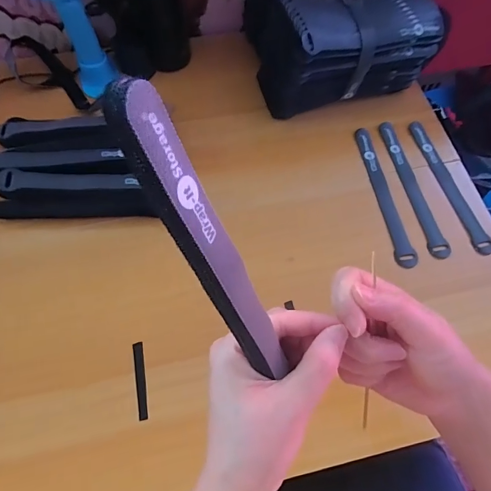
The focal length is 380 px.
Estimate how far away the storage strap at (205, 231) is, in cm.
16.9
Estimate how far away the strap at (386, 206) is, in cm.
47.3
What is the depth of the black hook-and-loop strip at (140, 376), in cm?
36.9
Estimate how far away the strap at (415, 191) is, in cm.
48.0
